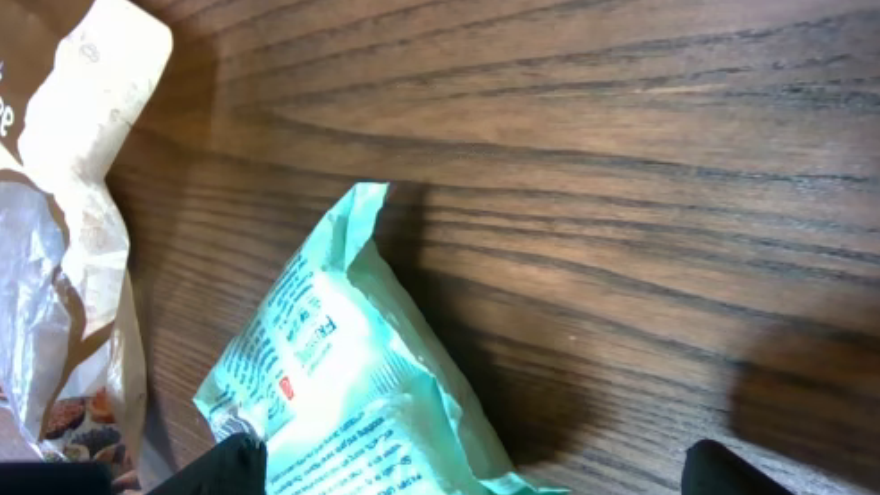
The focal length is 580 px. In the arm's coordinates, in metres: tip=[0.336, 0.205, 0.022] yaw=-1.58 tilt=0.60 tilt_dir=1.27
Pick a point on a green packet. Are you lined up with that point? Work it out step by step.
Green packet: pixel (337, 381)
Going straight down, the gripper lands at: (577, 386)
Offset right in the picture ≈ -0.040 m
Offset up in the picture ≈ 0.003 m
Picture right, in the arm's axes = (cos(yaw), sin(yaw)) = (cos(-1.58), sin(-1.58)) = (-0.009, -1.000)
Picture up, in the arm's axes = (-sin(yaw), cos(yaw)) = (1.000, -0.009)
Move = offset right · picture right + offset up · picture up = -0.040 · (-0.009, -1.000) + 0.003 · (1.000, -0.009) = (0.003, 0.040) m
Goal = tip + move = (0.336, 0.205) + (0.003, 0.040) = (0.339, 0.245) m
Distance to move = √(0.003² + 0.040²) = 0.040 m
Lined up (within 0.02 m)? 0.040 ≥ 0.02, so no
